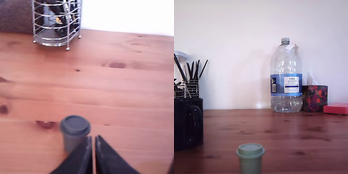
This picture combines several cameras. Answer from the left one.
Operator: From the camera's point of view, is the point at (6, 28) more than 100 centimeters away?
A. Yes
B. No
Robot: B
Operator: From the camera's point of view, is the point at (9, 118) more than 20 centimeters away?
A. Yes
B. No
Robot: A
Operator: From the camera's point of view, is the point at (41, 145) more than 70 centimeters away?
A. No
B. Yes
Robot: A
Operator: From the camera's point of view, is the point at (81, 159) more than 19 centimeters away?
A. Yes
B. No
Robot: B
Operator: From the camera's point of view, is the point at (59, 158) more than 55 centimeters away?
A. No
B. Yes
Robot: A
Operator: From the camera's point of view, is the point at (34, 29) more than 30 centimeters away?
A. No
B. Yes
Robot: B
